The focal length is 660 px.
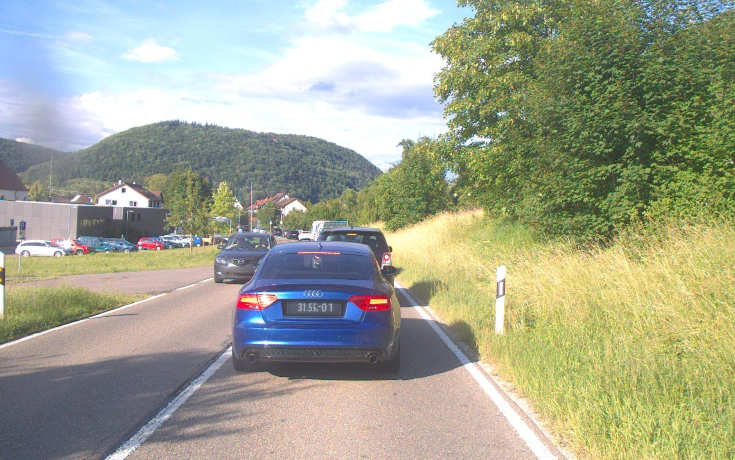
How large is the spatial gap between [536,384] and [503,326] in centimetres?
335

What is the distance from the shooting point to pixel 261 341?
6.43 meters

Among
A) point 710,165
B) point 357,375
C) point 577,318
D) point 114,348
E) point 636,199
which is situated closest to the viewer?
point 357,375

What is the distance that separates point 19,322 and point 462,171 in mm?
20765

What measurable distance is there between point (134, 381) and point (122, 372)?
1.76 feet

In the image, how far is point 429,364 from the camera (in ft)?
25.5

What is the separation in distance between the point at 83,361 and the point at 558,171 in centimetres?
1459

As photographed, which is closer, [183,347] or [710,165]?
[183,347]

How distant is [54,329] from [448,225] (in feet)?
110

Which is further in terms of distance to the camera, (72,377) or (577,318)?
(577,318)

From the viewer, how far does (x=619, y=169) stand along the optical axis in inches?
708

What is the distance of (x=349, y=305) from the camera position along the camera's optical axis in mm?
6477

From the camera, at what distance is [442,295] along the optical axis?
1414cm

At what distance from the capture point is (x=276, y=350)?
21.2ft

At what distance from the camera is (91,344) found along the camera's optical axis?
8.73m

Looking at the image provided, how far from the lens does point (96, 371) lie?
23.4 ft

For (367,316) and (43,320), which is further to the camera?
(43,320)

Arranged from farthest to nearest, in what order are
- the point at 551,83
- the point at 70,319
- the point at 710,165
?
the point at 551,83, the point at 710,165, the point at 70,319

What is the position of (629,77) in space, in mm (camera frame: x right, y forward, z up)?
(7254, 18200, 4018)

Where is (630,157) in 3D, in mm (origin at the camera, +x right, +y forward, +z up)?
(7169, 17943, 1882)

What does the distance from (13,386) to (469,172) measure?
2016 centimetres

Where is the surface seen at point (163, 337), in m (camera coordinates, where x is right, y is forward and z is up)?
(-2.89, 9.41, -1.45)

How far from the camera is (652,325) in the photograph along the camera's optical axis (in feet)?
26.3
